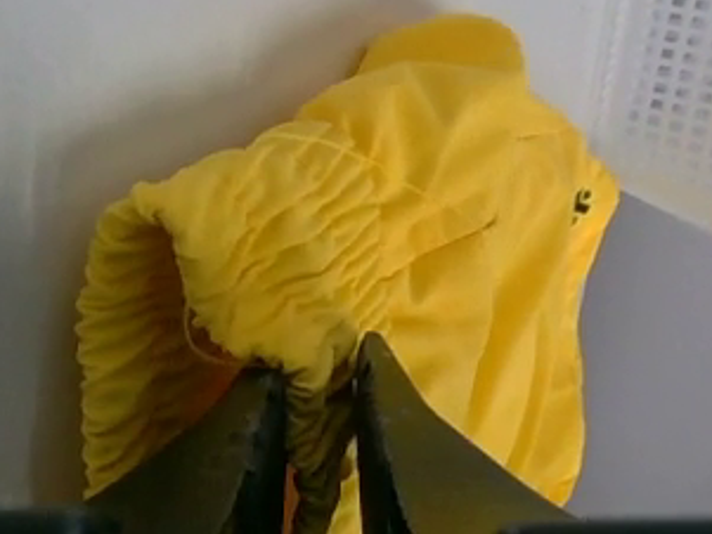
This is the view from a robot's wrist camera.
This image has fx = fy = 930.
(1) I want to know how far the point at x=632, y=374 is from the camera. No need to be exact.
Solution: about 84 cm
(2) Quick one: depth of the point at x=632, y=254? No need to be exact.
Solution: about 82 cm
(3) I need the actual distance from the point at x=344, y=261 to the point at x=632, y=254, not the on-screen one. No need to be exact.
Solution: about 71 cm
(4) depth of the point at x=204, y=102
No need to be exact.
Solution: about 15 cm
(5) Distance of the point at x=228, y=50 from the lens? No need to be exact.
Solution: about 15 cm
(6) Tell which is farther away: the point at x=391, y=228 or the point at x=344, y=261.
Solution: the point at x=391, y=228
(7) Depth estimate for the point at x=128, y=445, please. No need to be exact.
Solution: about 13 cm
